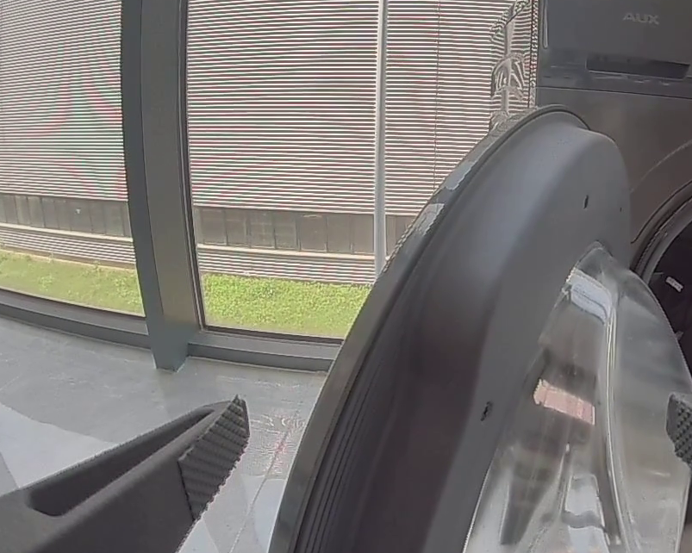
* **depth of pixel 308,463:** 5 inches
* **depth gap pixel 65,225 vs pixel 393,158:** 13 inches
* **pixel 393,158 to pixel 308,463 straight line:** 38 inches
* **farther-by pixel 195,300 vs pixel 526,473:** 43 inches
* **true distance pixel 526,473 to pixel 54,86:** 60 inches
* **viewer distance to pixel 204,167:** 45 inches
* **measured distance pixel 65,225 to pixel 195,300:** 20 inches
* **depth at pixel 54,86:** 47 inches
